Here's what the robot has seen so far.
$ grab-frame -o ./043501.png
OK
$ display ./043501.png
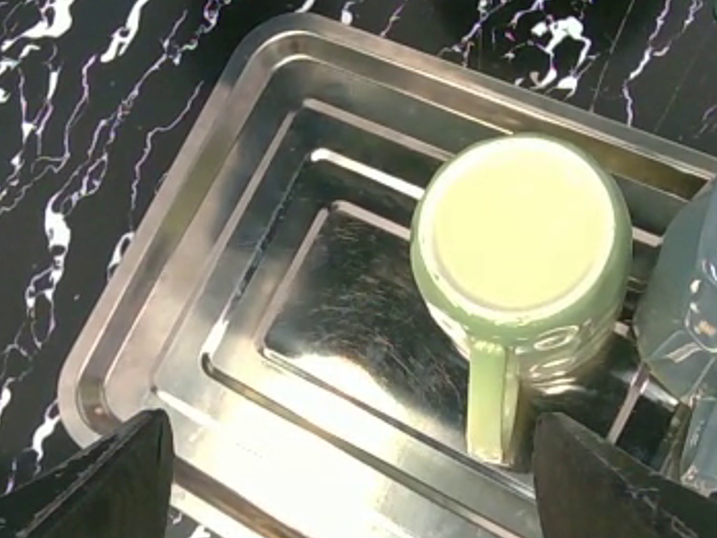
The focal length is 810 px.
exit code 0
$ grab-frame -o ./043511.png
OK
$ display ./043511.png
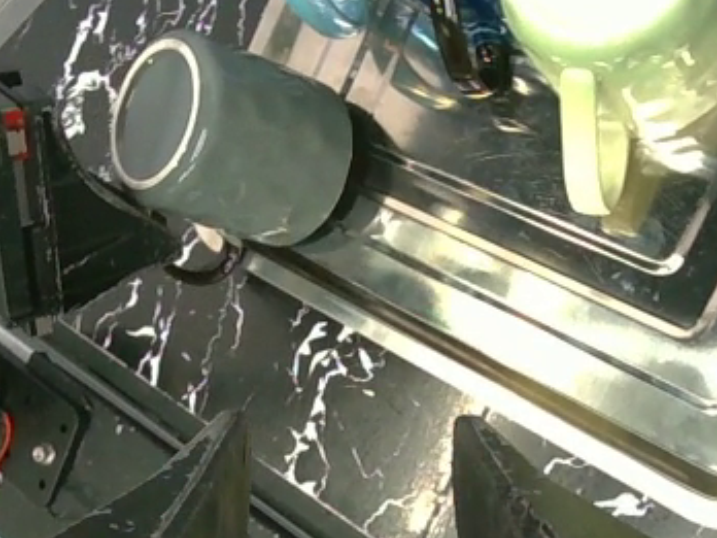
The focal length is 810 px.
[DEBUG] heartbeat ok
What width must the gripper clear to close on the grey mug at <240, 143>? 11.6 cm
